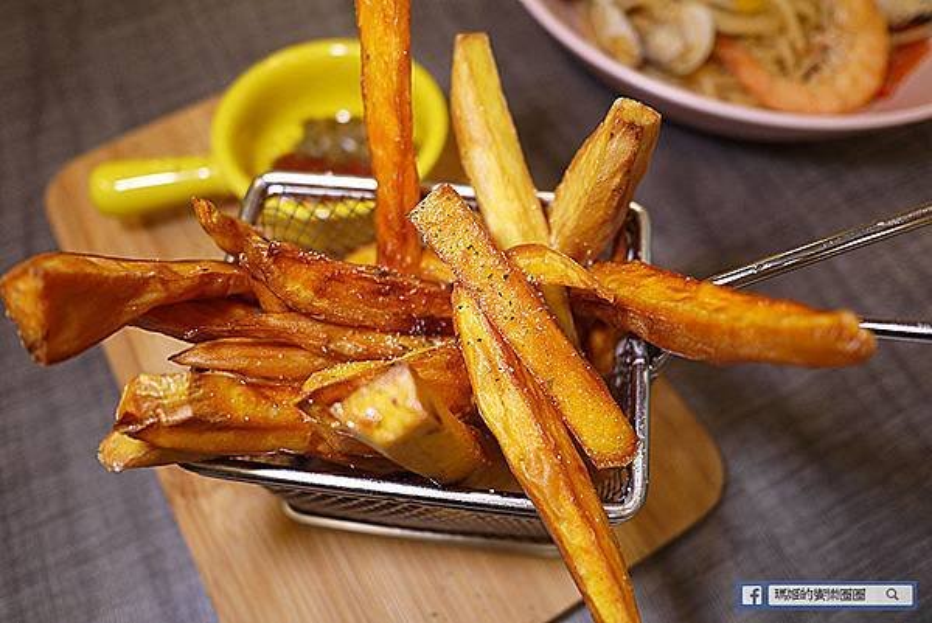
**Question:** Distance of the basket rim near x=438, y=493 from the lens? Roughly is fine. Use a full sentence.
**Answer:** The distance from the camera to the basket rim near x=438, y=493 is 36 centimetres.

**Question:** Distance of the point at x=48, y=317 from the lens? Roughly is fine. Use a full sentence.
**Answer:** The distance from the camera to the point at x=48, y=317 is 32 centimetres.

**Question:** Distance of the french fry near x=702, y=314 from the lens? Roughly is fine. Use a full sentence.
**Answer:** The distance from the camera to the french fry near x=702, y=314 is 32 centimetres.

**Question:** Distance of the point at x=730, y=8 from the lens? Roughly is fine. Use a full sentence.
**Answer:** The distance from the camera to the point at x=730, y=8 is 51 centimetres.

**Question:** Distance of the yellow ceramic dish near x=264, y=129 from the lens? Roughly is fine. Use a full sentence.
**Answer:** The distance from the camera to the yellow ceramic dish near x=264, y=129 is 48 centimetres.

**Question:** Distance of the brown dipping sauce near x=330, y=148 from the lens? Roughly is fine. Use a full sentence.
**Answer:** The distance from the camera to the brown dipping sauce near x=330, y=148 is 48 centimetres.

